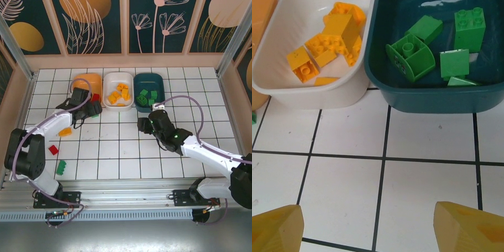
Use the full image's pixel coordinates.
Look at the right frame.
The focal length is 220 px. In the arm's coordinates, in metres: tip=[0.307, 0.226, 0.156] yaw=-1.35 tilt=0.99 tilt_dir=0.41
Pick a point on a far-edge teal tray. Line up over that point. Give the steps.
Far-edge teal tray: at (440, 102)
Going straight down, the gripper lands at: (408, 236)
Gap right in the picture ~ 0.051 m
Gap up in the picture ~ 0.119 m
Picture right, in the arm's axes = (cos(yaw), sin(yaw)) = (cos(-1.35), sin(-1.35)) = (0.219, -0.976)
Picture up, in the arm's axes = (-sin(yaw), cos(yaw)) = (0.976, 0.219)
Move = gap right * picture right + gap up * picture up = 0.051 * (0.219, -0.976) + 0.119 * (0.976, 0.219) = (0.127, -0.024) m
New position = tip + move = (0.307, 0.226) + (0.127, -0.024) = (0.434, 0.202) m
Length of the move = sqrt(0.127**2 + (-0.024)**2) = 0.129 m
Lined up to begin with (within 0.02 m)? 0.129 >= 0.02, so no
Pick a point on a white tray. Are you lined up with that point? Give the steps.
White tray: at (290, 22)
Going straight down, the gripper lands at: (408, 236)
Gap right in the picture ~ -0.151 m
Gap up in the picture ~ 0.325 m
Picture right, in the arm's axes = (cos(yaw), sin(yaw)) = (cos(-1.35), sin(-1.35)) = (0.219, -0.976)
Picture up, in the arm's axes = (-sin(yaw), cos(yaw)) = (0.976, 0.219)
Move = gap right * picture right + gap up * picture up = -0.151 * (0.219, -0.976) + 0.325 * (0.976, 0.219) = (0.284, 0.219) m
New position = tip + move = (0.307, 0.226) + (0.284, 0.219) = (0.591, 0.445) m
Length of the move = sqrt(0.284**2 + 0.219**2) = 0.359 m
Lined up (within 0.02 m)? 0.359 >= 0.02, so no
